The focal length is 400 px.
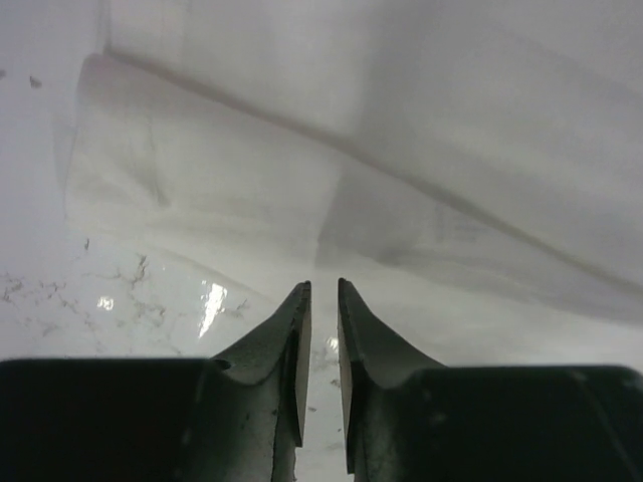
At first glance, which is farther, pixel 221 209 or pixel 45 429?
pixel 221 209

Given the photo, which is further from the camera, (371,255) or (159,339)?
(159,339)

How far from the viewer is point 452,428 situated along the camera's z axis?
34 mm

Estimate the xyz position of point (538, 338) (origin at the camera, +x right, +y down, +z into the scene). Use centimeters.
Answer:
(9.8, 4.5, 18.2)

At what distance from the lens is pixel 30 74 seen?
0.135 metres

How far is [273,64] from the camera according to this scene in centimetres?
12.4

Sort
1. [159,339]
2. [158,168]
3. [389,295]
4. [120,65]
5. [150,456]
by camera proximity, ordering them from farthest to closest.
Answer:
[159,339], [389,295], [158,168], [120,65], [150,456]

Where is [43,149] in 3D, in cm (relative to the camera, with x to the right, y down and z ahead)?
(-11.1, -3.7, 15.2)

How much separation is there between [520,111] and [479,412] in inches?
4.64

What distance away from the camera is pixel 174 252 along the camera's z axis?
17.6 cm

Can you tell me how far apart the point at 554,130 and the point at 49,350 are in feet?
0.936

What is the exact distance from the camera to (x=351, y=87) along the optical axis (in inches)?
4.94

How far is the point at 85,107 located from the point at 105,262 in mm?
76

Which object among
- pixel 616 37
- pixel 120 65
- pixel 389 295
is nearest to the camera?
pixel 616 37

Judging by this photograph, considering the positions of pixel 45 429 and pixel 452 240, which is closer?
pixel 45 429

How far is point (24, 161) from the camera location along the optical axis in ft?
0.514

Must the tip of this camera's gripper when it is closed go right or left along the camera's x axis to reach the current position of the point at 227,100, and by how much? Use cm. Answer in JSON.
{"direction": "left", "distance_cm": 3.2}

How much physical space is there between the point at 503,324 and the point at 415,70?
0.121 m

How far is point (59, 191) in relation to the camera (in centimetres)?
16.4

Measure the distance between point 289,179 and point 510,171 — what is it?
7.9 cm

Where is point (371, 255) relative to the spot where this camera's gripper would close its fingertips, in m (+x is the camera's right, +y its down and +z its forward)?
(0.020, -0.013, 0.015)

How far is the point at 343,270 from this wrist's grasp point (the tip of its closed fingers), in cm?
2.4

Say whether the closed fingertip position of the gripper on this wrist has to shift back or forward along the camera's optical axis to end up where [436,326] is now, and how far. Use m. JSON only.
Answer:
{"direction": "forward", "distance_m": 0.036}

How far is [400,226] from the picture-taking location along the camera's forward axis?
0.506 ft

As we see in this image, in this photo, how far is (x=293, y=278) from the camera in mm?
177

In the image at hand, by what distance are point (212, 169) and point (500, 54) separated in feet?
0.342

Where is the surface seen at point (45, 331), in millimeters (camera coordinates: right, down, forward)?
(-163, 52, 225)
